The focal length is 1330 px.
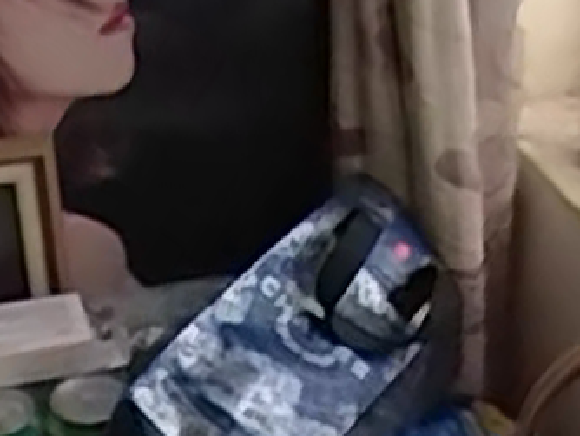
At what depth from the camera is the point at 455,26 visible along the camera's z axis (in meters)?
0.94

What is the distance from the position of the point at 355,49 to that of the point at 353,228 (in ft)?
0.43

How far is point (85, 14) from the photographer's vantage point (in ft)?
3.23

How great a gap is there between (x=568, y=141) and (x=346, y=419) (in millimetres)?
389

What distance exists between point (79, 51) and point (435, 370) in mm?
355

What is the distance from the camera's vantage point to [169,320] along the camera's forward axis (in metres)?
1.07

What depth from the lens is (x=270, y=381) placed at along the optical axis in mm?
891

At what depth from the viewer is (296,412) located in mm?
885

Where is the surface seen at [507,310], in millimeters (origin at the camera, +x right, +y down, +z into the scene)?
(194, 82, 1231)

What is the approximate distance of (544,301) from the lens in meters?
1.16

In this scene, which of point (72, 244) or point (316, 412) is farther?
point (72, 244)

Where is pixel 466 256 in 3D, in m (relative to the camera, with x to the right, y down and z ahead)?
(0.134, 0.029, 1.047)

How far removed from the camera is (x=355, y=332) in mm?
967

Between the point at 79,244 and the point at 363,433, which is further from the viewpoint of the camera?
the point at 79,244

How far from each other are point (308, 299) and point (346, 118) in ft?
0.51

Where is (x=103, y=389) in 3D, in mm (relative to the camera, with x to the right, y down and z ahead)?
(-134, 124, 956)

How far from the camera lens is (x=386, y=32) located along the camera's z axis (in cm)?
96.8

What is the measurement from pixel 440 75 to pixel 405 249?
0.14 meters

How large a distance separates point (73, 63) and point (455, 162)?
292 millimetres

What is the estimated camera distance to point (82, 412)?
0.95 meters
